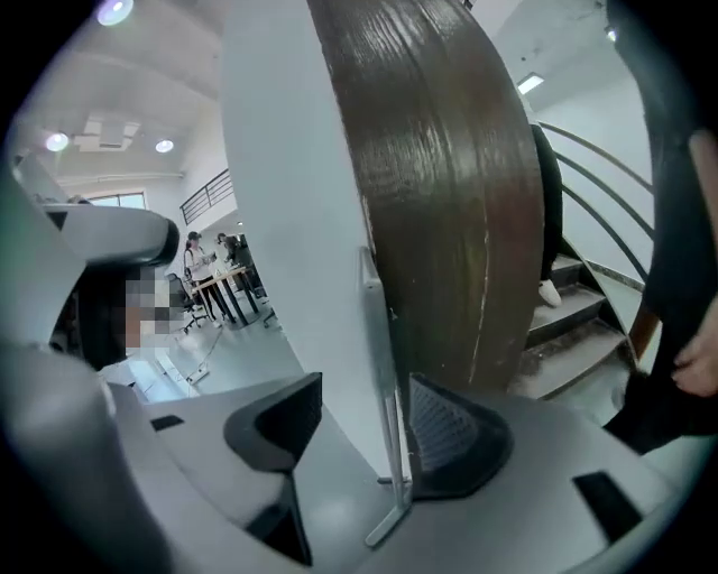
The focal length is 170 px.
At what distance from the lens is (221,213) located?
395.0 cm

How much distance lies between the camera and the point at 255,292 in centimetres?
194.1

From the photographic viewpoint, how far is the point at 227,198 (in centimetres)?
377.9

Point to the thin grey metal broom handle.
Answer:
[379, 336]

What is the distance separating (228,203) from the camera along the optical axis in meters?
3.834
